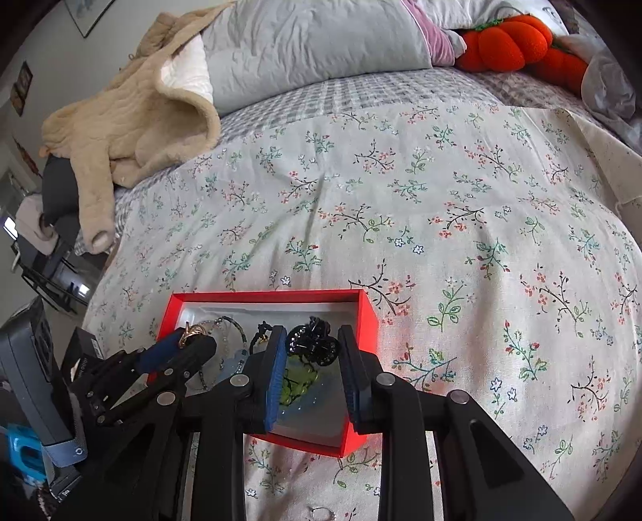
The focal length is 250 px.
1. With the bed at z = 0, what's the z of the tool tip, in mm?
56 mm
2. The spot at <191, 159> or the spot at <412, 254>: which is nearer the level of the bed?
the spot at <412, 254>
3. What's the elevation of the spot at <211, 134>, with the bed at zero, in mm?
72 mm
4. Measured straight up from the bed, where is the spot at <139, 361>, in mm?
69 mm
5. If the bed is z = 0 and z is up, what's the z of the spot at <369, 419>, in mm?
96 mm
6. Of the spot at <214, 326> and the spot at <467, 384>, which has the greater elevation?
the spot at <214, 326>
